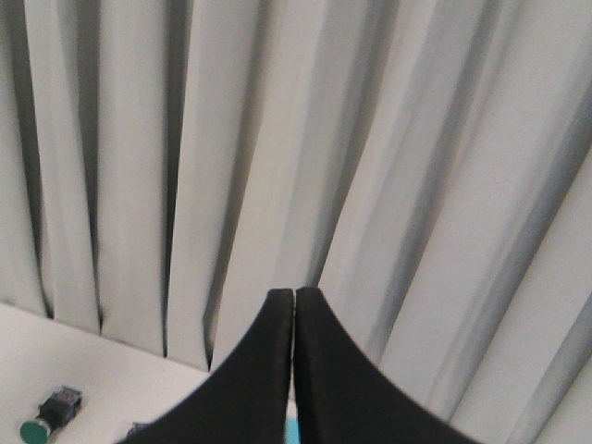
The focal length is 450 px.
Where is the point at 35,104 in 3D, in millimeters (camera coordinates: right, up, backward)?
(-327, 136, -583)

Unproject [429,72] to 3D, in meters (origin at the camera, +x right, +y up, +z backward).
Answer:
(0.148, 0.150, -0.496)

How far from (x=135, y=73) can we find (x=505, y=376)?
0.603m

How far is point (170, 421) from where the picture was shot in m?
0.061

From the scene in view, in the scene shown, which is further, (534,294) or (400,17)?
(534,294)

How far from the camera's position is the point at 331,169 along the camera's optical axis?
56.5 centimetres

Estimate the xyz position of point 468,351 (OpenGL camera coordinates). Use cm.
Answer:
(24.4, -19.6, -63.9)

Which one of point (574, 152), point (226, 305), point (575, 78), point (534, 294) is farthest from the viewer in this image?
point (226, 305)

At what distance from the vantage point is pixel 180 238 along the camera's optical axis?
61.8cm

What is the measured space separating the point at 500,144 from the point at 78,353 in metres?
0.685

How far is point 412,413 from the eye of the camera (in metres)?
0.064

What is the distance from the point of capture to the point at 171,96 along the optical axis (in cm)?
57.5

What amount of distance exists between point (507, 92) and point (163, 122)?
1.307 feet

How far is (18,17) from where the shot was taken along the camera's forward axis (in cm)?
57.1

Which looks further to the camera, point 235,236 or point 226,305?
point 226,305

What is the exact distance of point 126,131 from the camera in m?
0.573

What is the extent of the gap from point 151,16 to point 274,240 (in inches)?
11.74

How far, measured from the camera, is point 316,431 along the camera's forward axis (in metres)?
0.062

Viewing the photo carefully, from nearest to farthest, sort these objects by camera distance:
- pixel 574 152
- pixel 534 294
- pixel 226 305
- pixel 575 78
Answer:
1. pixel 575 78
2. pixel 574 152
3. pixel 534 294
4. pixel 226 305

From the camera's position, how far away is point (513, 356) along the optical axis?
58.8 cm

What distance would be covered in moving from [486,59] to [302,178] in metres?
0.241

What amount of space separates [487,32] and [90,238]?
59.0 centimetres

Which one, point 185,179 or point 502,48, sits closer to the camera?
point 502,48
